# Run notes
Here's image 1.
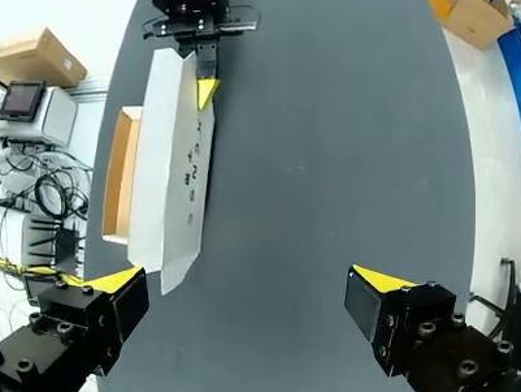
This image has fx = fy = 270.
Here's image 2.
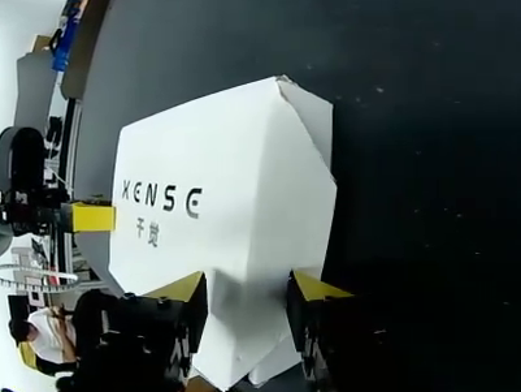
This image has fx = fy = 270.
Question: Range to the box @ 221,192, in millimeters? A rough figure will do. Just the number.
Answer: 118

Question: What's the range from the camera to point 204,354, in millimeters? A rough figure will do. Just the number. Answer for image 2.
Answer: 123

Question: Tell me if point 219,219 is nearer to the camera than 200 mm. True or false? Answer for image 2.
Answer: True

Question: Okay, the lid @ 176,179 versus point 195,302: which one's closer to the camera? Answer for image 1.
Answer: lid @ 176,179

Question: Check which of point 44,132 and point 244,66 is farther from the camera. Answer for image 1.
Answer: point 44,132

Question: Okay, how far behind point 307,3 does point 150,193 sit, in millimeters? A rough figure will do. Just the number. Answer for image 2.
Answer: 34

